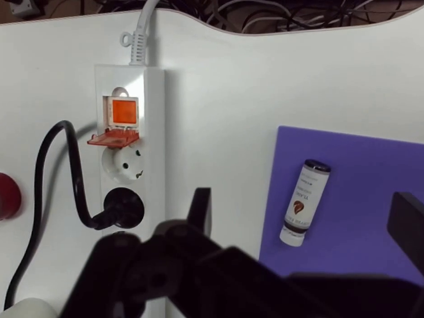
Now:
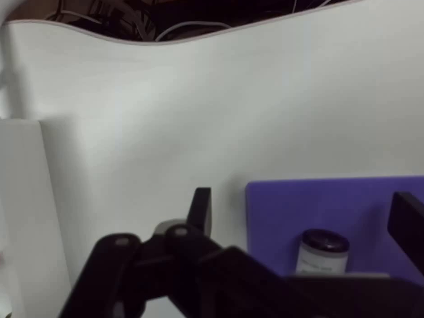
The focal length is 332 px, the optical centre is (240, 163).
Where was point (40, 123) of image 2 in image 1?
[165, 71]
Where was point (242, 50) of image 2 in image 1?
[289, 46]
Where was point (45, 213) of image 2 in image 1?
[160, 124]
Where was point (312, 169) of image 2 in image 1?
[318, 124]
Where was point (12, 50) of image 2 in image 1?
[156, 25]
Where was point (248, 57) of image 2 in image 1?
[292, 51]
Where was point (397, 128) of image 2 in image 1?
[374, 107]
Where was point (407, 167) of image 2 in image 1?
[376, 132]
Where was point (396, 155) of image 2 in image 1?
[370, 123]
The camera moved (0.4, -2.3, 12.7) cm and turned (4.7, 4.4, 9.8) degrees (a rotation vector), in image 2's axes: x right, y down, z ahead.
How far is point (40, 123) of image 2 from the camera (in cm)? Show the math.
Same point in image 1: (165, 71)
Lens distortion: small
Corrected for the turn = (165, 71) rotated by (-4.7, -4.4, -9.8) degrees = (127, 114)
Parallax in x = 127 - 40 = 87 px
Pixels from centre = 127 - 240 = -113 px
Depth = (focal length × move right - pixels from centre × move ahead) / parallax = (332 × 0.4 - (-113) × 12.7) / 87 = (132.8 - (-1435.1)) / 87 = 1567.9 / 87 = 18.0 cm
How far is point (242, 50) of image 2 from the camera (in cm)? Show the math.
Same point in image 1: (289, 46)
Lens distortion: small
Corrected for the turn = (289, 46) rotated by (-4.7, -4.4, -9.8) degrees = (245, 72)
Parallax in y = 72 - 50 = 22 px
Pixels from centre = 72 - 163 = -91 px
Depth = (focal length × move down - pixels from centre × move ahead) / parallax = (332 × (-2.3) - (-91) × 12.7) / 22 = (-763.6 - (-1155.7)) / 22 = 392.1 / 22 = 17.8 cm
